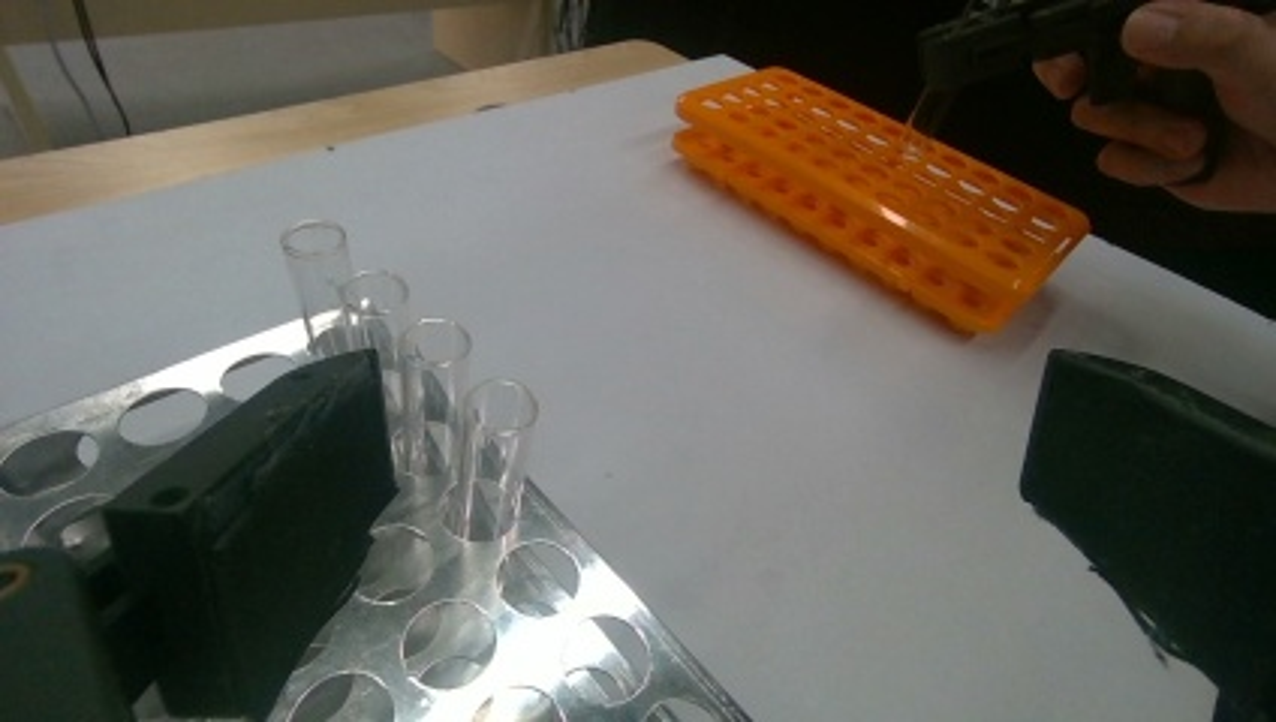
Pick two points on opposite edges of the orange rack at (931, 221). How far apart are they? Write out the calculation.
True size ≈ 23.7 cm
Edge pixels: (678, 100), (1042, 281)
Size in the image = sqrt((1042 - 678)^2 + (281 - 100)^2) = 407 px
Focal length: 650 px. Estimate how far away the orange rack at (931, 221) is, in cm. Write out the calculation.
Distance = focal length * true size / size in the image = 650 * 23.7 / 407 = 37.9 cm
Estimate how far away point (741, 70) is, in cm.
60.3
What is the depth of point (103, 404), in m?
0.16
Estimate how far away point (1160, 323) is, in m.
0.41
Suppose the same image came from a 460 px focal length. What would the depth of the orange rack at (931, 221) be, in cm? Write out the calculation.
Distance = focal length * true size / size in the image = 460 * 23.7 / 407 = 26.8 cm
